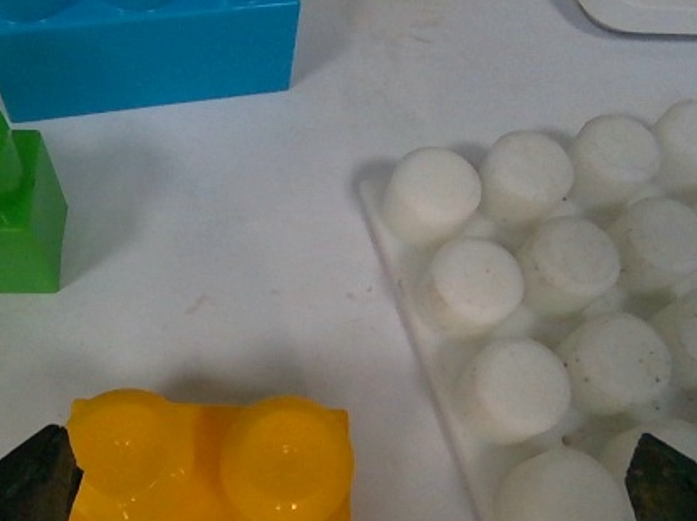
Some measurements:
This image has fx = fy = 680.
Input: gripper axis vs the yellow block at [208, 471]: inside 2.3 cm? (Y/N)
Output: N
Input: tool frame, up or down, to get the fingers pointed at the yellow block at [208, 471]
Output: down
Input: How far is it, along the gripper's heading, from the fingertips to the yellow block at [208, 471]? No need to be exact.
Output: 0.03 m
